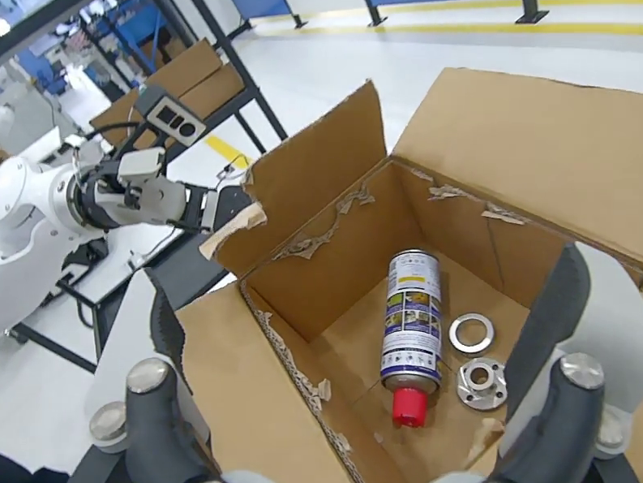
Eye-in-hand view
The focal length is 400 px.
Prompt: longest dimension the spray can at (x=413, y=320)
In inches, please. Reply in plain English.
Response: Maybe 7.7 inches.

Prompt: Could a parallel gripper set to 1 inch close around the spray can at (x=413, y=320)?
Response: No

Prompt: What's the z-distance of the spray can at (x=413, y=320) from the camera? In inches, please. Reply in plain English.
Response: I'd estimate 17.2 inches.

